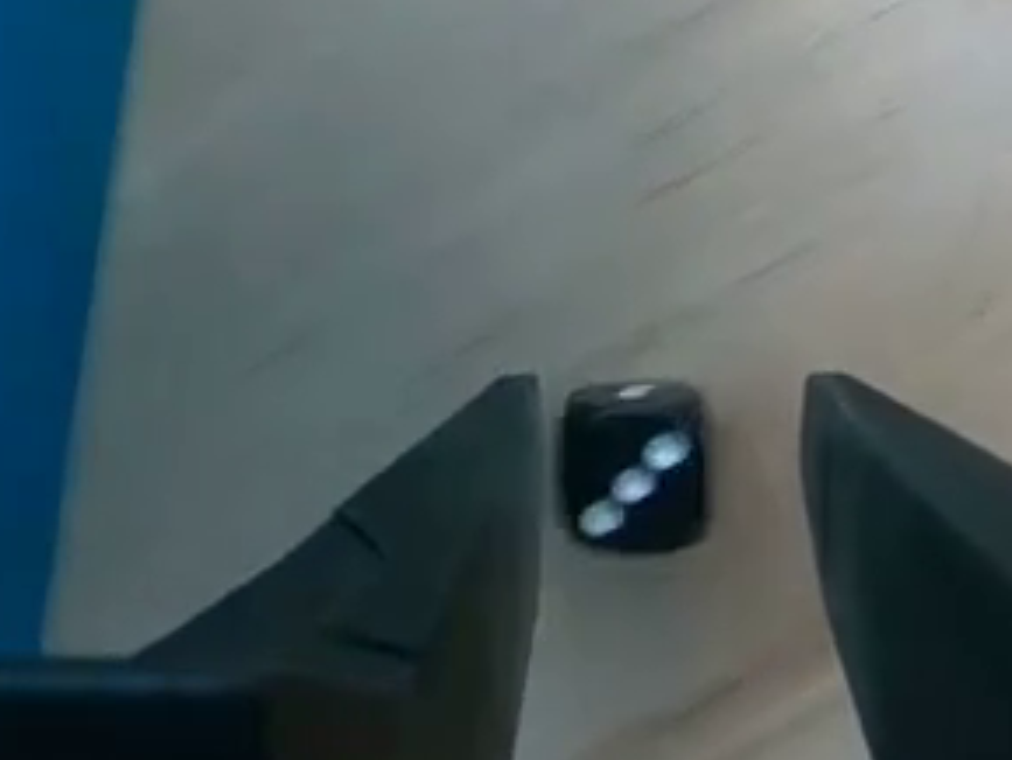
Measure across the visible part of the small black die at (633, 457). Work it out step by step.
True size ≈ 1.6 cm
Edge pixels: (633, 383), (633, 551)
Size in the image = 551 − 383 = 168 px
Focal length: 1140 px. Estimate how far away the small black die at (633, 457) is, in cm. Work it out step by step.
Distance from the camera = focal length × true size / size in the image = 1140 × 1.6 / 168 = 10.9 cm
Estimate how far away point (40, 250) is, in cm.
10.9
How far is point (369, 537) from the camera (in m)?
0.07
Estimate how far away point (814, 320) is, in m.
0.11
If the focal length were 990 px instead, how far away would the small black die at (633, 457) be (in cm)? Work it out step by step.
Distance from the camera = focal length × true size / size in the image = 990 × 1.6 / 168 = 9.4 cm
